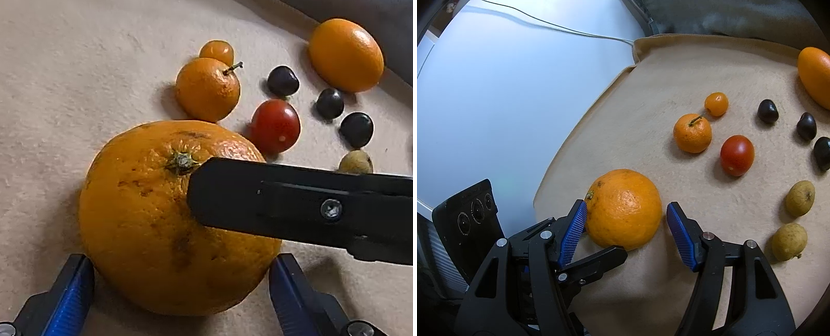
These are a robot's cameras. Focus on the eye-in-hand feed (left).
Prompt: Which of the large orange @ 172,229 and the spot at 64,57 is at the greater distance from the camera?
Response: the spot at 64,57

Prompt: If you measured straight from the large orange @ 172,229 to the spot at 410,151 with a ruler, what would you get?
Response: 13 inches

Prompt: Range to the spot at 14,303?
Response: 4 inches

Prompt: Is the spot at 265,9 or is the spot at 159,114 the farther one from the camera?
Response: the spot at 265,9

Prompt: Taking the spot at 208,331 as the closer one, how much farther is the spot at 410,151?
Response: 8 inches

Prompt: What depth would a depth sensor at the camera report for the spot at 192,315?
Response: 5 inches

